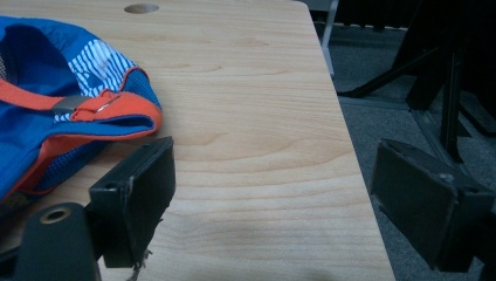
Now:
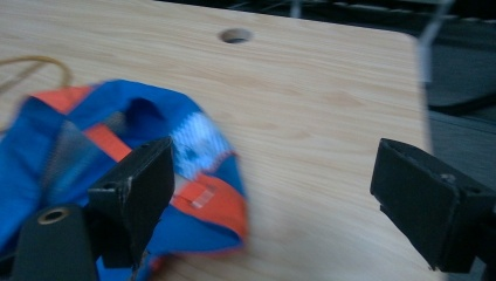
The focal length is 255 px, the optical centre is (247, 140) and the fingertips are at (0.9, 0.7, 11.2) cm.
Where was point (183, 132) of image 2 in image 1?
[79, 59]
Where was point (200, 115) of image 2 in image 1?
[98, 40]
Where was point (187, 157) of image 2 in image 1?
[87, 84]
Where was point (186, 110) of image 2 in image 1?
[82, 41]
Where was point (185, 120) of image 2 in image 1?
[82, 49]
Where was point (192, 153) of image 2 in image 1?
[93, 80]
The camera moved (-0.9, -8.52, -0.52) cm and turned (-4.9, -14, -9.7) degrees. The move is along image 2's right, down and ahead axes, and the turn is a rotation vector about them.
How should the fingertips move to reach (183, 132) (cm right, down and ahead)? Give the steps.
In image 1: (79, 59)
Lens distortion: small
With the camera's turn undone = (79, 59) rotated by (4.9, 14, 9.7) degrees = (169, 25)
Shift in y = 25 - 132 = -107 px
Pixels from centre = 25 - 140 = -115 px
Depth = (focal length * move down - pixels from centre * move ahead) / shift = (255 * (-8.52) - (-115) * (-0.52)) / (-107) = (-2172.6 - 59.8) / (-107) = -2232.4 / (-107) = 20.9 cm
Right of the camera = (x - centre x) * depth / focal length = (183 - 247) * 20.9 / 255 = -5.2 cm
Down from the camera = (y - centre y) * depth / focal length = (132 - 140) * 20.9 / 255 = -0.7 cm
From the fingertips = (right, down, depth) - fingertips = (-5.2, -0.7, 20.9) - (0.9, 0.7, 11.2) = (-6.1, -1.4, 9.7) cm
Is that point where the fingertips would close? no
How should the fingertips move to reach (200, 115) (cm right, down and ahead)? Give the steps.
In image 1: (98, 40)
Lens distortion: small
With the camera's turn undone = (98, 40) rotated by (4.9, 14, 9.7) degrees = (187, 7)
Shift in y = 7 - 115 = -108 px
Pixels from centre = 7 - 140 = -133 px
Depth = (focal length * move down - pixels from centre * move ahead) / shift = (255 * (-8.52) - (-133) * (-0.52)) / (-108) = (-2172.6 - 69.16) / (-108) = -2241.76 / (-108) = 20.8 cm
Right of the camera = (x - centre x) * depth / focal length = (200 - 247) * 20.8 / 255 = -3.8 cm
Down from the camera = (y - centre y) * depth / focal length = (115 - 140) * 20.8 / 255 = -2.0 cm
From the fingertips = (right, down, depth) - fingertips = (-3.8, -2.0, 20.8) - (0.9, 0.7, 11.2) = (-4.7, -2.7, 9.6) cm
Is that point where the fingertips would close? no
